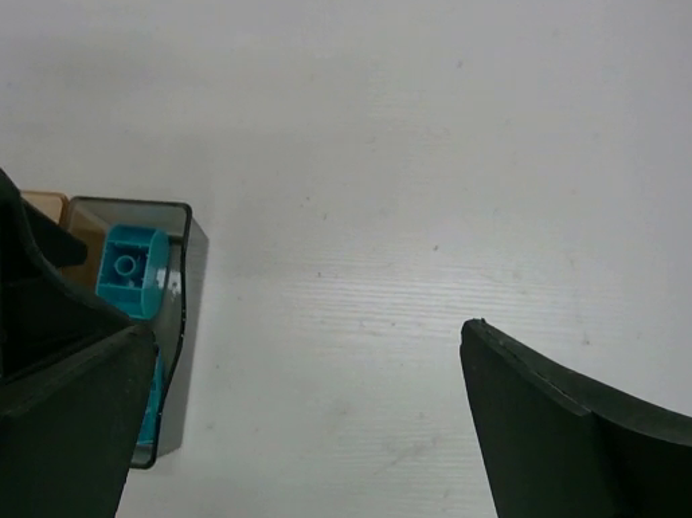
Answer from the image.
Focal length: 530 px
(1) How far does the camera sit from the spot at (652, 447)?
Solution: Around 6.4 centimeters.
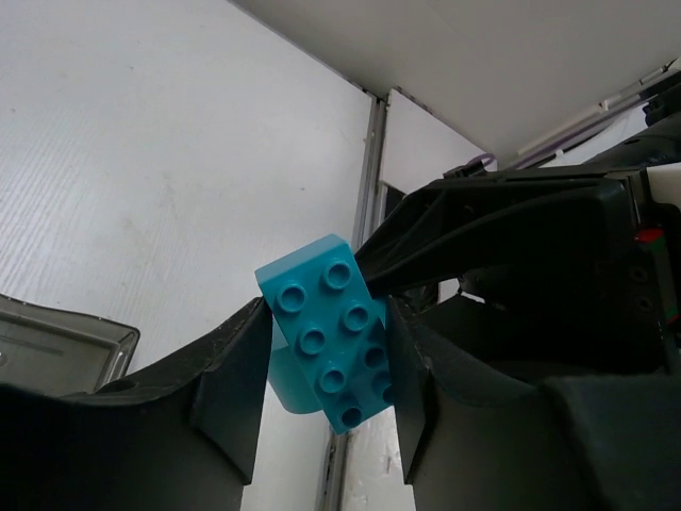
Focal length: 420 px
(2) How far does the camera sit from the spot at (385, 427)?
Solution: Around 49.6 centimeters.
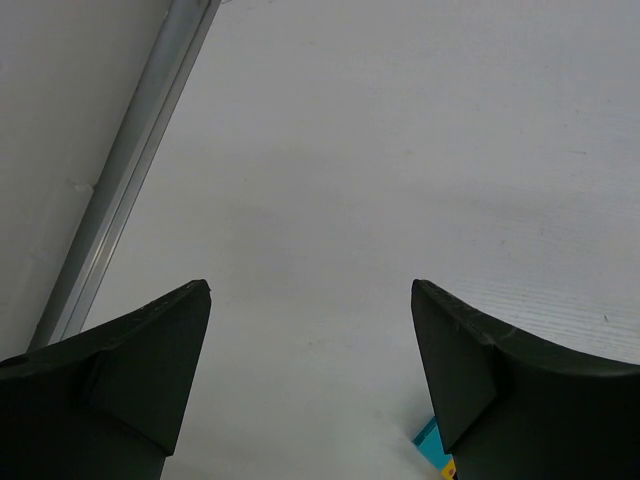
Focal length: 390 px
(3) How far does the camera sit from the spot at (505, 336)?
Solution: Around 8.8 centimeters.
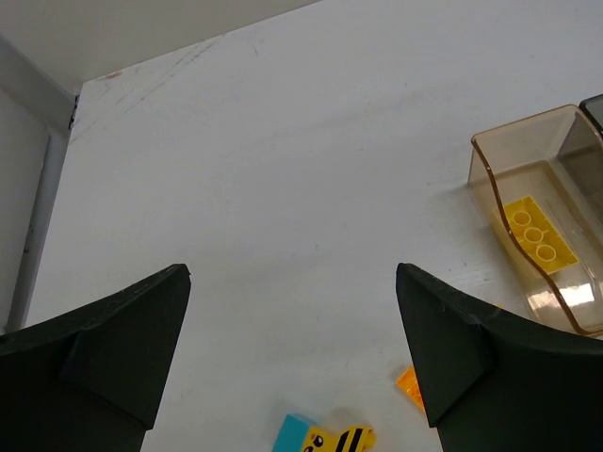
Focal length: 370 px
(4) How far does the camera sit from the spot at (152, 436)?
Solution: Around 31.3 centimeters.
